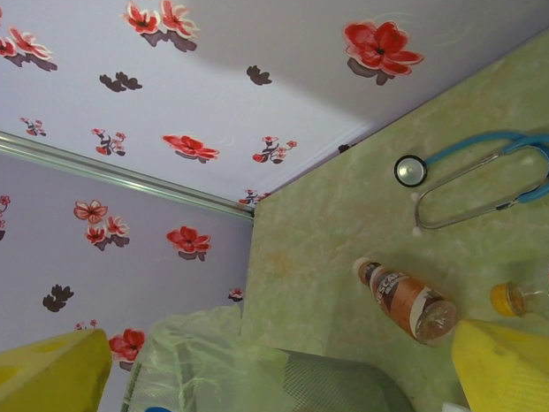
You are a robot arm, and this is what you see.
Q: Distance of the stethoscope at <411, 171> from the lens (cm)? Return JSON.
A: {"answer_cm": 47.3}
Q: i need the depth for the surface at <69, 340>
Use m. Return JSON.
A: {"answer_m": 0.082}
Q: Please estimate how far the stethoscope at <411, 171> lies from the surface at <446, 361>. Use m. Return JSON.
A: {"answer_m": 0.239}
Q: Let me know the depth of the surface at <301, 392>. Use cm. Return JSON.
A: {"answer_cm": 32.8}
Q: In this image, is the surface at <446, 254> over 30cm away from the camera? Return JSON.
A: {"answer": true}
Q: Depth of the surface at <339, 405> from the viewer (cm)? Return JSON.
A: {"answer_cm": 34.5}
